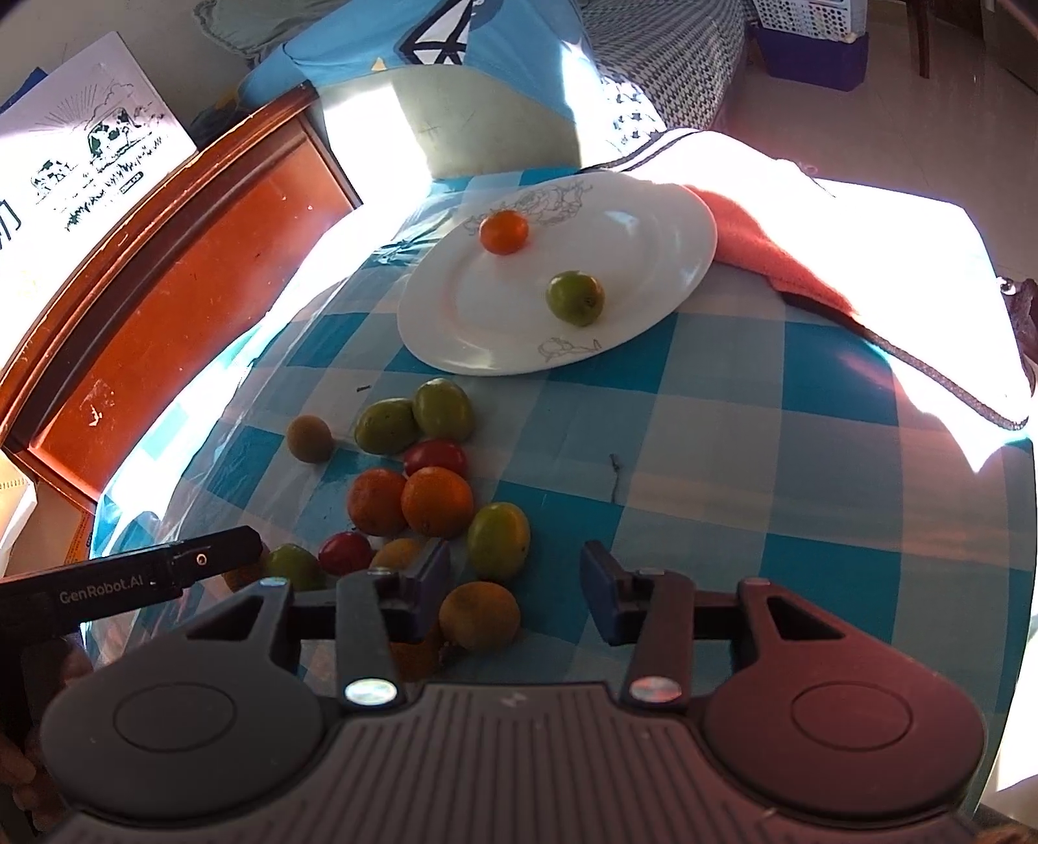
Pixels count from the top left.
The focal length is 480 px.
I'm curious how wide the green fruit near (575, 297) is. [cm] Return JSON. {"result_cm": 3.0}
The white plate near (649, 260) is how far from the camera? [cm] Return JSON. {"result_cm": 25.1}
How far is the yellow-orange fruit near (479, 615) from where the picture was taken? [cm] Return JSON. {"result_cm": 15.6}
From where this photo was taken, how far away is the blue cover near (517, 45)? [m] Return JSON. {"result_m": 0.296}
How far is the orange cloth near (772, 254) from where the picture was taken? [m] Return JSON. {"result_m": 0.207}
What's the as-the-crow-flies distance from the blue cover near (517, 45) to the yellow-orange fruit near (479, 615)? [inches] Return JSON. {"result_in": 15.8}
